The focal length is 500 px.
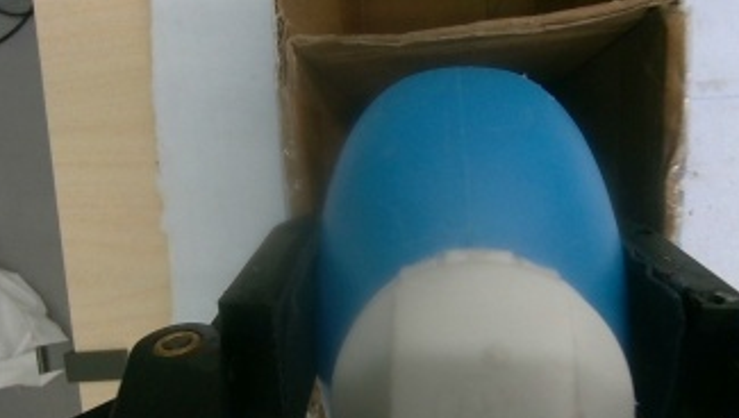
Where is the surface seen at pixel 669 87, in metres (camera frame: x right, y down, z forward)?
(0.073, -0.030, 0.116)

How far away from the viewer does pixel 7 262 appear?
1073 mm

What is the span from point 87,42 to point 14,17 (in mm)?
928

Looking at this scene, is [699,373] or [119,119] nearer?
[699,373]

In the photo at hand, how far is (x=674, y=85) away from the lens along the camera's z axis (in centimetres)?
11.5

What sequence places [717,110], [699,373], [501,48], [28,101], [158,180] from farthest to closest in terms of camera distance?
1. [28,101]
2. [158,180]
3. [717,110]
4. [501,48]
5. [699,373]

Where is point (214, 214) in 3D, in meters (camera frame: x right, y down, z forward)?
(-0.093, 0.004, 0.309)

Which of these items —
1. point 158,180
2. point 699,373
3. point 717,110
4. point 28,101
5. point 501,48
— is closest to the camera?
point 699,373

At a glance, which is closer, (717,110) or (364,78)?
(364,78)

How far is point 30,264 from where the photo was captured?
1067 millimetres

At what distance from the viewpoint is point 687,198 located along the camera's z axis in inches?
10.46

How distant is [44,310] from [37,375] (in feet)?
0.45

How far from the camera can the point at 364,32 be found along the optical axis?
11.28 inches

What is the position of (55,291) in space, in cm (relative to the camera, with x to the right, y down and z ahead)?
(-64.7, 17.4, 106.4)

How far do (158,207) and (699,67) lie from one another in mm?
334

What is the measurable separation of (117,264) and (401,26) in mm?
237

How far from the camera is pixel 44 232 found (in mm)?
1061

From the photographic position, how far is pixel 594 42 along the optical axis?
0.14 meters

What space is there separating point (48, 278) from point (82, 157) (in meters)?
0.89

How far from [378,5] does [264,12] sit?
0.07 meters

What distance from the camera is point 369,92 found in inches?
6.80

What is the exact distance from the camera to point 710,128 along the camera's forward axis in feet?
0.86

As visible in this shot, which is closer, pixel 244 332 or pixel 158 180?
pixel 244 332
